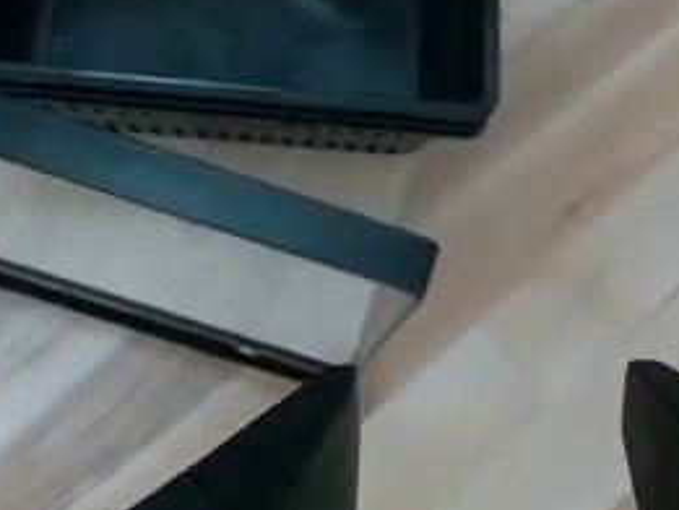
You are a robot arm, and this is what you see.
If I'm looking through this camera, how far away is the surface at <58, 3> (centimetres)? 29.4 cm
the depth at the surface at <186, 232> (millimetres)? 285 mm
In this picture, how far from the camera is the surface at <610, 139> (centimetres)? 35.8 cm
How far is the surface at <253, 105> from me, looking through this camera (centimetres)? 23.4 cm
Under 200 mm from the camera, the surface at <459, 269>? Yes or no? no
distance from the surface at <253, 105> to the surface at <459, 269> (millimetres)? 133 mm
